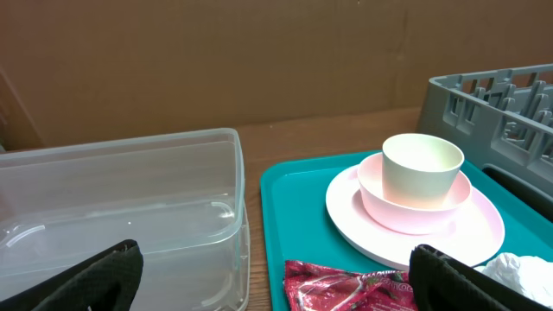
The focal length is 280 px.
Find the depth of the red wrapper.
It's roughly 9.6in from the lens.
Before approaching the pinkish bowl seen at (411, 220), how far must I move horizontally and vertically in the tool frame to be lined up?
The gripper should go 5.4in right and 4.3in down.
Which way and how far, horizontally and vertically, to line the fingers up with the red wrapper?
About 1.6in right and 5.4in down.
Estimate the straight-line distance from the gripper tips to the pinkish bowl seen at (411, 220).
Around 9.2in, I'd say.
